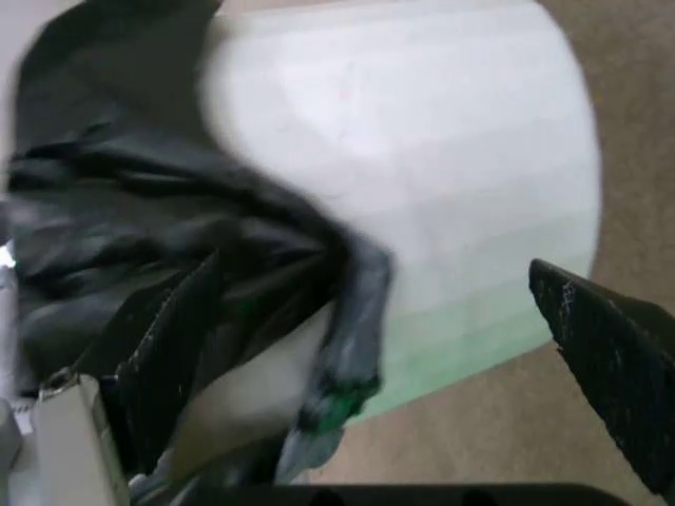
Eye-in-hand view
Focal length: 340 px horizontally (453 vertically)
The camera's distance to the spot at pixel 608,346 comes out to 85 mm.
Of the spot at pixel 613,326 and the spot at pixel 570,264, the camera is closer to the spot at pixel 613,326.
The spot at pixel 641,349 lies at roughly 74 mm from the camera.
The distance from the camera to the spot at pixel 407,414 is 535 mm.
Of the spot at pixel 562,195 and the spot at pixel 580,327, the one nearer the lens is the spot at pixel 580,327.
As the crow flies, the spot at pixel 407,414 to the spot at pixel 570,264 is 402 mm.
